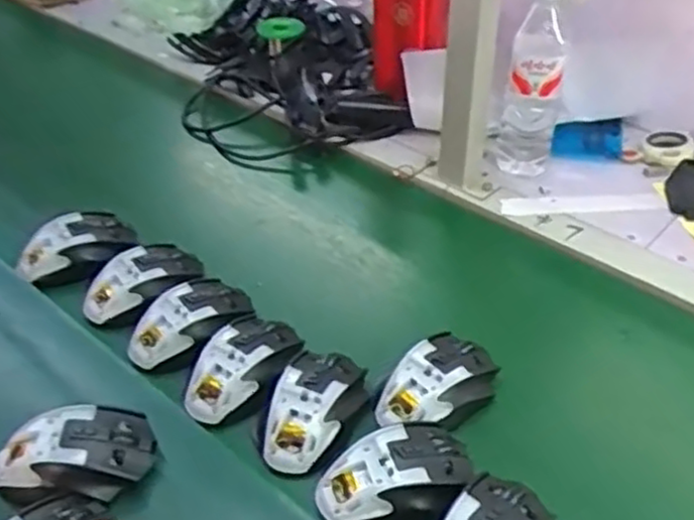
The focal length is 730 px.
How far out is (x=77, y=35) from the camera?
1.34m

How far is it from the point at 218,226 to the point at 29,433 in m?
0.40

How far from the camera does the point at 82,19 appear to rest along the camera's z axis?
4.480ft

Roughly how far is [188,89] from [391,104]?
0.34 meters

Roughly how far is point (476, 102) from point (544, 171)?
0.417ft

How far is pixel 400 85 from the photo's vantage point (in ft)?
3.15

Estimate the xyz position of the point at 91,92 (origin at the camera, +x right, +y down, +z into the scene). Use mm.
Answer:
(-452, -297, 1301)

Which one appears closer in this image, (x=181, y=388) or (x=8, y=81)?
(x=181, y=388)

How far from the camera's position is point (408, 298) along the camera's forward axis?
30.02 inches

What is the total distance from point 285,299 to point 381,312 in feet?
0.33

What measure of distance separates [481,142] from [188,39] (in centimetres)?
56.9

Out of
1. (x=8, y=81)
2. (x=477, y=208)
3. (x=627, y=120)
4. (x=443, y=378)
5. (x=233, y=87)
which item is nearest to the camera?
(x=443, y=378)

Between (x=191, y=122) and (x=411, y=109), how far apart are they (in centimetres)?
31.6

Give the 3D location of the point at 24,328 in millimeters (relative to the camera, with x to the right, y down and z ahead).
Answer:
(-308, 65, 704)

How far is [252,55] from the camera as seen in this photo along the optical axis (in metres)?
1.10

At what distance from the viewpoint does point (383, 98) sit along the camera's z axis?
0.98 meters

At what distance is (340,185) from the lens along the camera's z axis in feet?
3.01

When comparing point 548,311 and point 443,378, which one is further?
point 548,311

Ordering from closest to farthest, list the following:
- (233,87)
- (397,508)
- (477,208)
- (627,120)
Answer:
1. (397,508)
2. (477,208)
3. (627,120)
4. (233,87)

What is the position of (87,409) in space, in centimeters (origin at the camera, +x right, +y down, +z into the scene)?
(-19.8, 11.4, 56.2)

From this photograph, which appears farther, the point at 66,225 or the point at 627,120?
the point at 627,120

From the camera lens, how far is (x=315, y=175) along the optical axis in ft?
3.04

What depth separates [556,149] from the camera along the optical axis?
90.9 centimetres
